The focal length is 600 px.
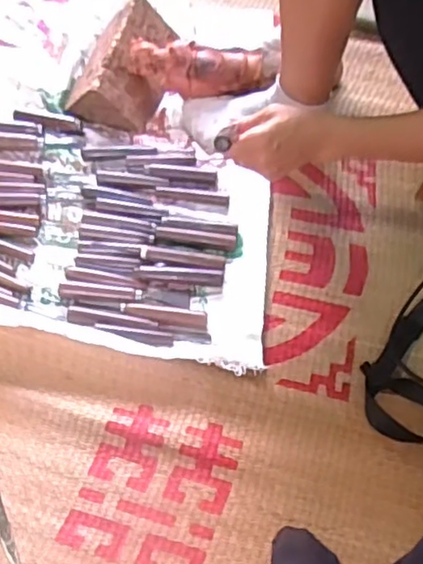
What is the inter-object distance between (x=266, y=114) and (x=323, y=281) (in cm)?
23.6

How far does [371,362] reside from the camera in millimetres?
752

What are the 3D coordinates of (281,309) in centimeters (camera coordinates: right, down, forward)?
(9.2, 4.0, 80.0)

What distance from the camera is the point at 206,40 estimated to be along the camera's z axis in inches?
41.73

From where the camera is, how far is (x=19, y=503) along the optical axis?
0.66 metres

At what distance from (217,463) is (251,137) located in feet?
1.21

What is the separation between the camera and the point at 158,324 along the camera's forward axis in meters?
0.78

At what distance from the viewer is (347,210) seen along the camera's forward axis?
0.89 meters

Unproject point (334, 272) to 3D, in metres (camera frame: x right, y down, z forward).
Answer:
(0.166, -0.009, 0.834)

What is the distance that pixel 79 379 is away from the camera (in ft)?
2.47

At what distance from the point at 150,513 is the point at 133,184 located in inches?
18.29

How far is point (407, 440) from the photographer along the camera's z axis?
712 mm

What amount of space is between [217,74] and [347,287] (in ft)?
1.19

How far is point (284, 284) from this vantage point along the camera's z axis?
82.0cm

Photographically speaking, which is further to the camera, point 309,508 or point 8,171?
point 8,171

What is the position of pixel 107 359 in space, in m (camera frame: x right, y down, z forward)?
(-0.132, 0.100, 0.749)

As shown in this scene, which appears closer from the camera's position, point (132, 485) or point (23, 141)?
point (132, 485)

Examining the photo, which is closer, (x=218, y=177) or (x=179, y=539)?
(x=179, y=539)

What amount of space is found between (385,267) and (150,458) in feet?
1.34

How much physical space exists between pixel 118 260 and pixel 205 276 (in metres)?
0.12

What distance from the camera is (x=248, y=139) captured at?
0.69 meters
